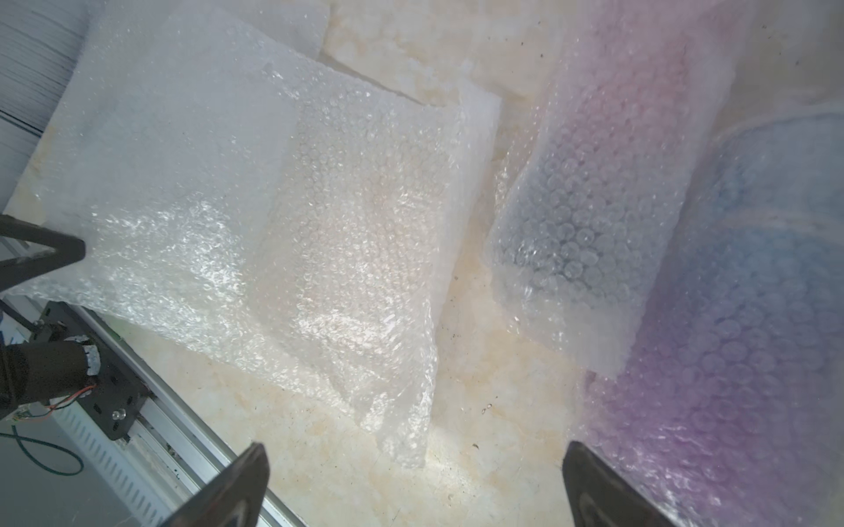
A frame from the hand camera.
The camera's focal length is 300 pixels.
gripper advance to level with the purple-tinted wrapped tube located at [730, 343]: 6.2 centimeters
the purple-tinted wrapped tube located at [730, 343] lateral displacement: Right 16.2 centimeters
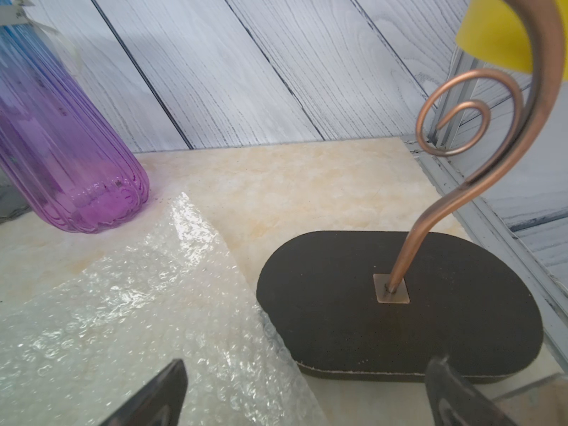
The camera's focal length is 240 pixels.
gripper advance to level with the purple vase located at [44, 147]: 15.4 centimeters
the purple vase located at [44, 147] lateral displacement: Left 23.7 centimeters
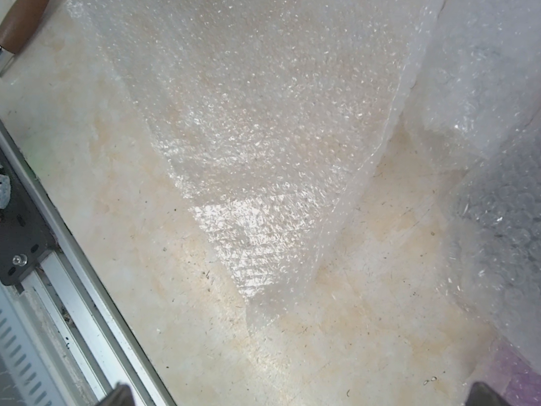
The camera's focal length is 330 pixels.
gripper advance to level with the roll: 19.3 centimeters
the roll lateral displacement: Right 13.4 centimeters
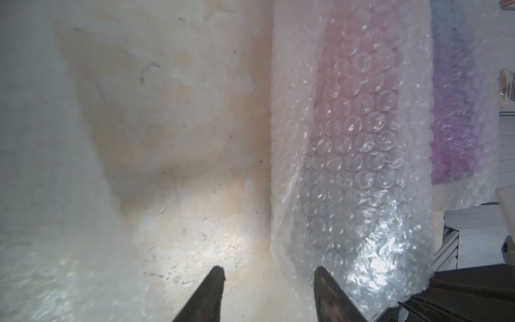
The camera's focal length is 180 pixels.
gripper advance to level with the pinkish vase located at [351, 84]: 4.0 centimeters
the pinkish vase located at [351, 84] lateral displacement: Right 4.9 centimeters
